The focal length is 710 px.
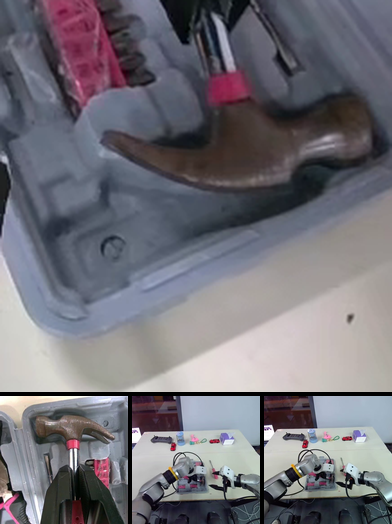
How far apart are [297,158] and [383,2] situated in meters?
0.067

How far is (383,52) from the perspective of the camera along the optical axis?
0.217 metres

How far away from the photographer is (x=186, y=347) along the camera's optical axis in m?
0.200

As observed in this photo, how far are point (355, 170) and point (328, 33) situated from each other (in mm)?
47

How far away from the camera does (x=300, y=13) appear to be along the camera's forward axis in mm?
224

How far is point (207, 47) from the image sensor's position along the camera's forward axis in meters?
0.201

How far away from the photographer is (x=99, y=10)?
0.227m

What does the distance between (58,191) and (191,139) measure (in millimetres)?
42

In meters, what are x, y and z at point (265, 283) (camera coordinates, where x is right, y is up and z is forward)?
(0.019, -0.024, 0.204)

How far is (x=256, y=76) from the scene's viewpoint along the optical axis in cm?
21.6

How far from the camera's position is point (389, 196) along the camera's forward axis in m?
0.213

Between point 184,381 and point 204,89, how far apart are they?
84 mm

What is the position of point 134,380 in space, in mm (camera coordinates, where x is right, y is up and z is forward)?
(-17, -49, 198)

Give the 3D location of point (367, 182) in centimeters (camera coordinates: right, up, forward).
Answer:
(4.7, 0.4, 19.7)

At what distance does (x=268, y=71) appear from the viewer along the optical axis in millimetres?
217

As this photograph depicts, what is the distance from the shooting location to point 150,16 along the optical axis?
232mm

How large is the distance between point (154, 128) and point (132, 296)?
5.0cm
